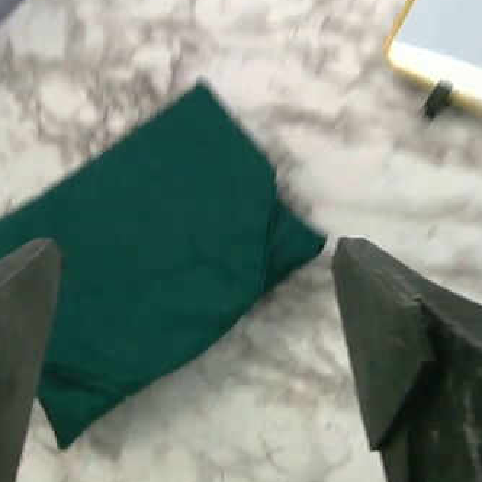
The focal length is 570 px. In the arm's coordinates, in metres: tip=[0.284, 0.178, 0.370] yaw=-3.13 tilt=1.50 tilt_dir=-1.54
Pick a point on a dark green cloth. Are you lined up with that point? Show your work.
Dark green cloth: at (176, 233)
Spot straight below the gripper: (325, 459)
Gap right in the picture ≈ -0.098 m
Gap up in the picture ≈ 0.169 m
Picture right, in the arm's axes = (cos(yaw), sin(yaw)) = (cos(-3.13), sin(-3.13)) = (-1.000, -0.012)
Picture up, in the arm's axes = (-sin(yaw), cos(yaw)) = (0.012, -1.000)
Move = gap right × picture right + gap up × picture up = -0.098 × (-1.000, -0.012) + 0.169 × (0.012, -1.000) = (0.100, -0.168) m
Target = tip + move = (0.284, 0.178) + (0.100, -0.168) = (0.384, 0.010) m
Length of the move = √(0.100² + (-0.168)²) = 0.196 m
Lined up (within 0.02 m)? 0.196 ≥ 0.02, so no
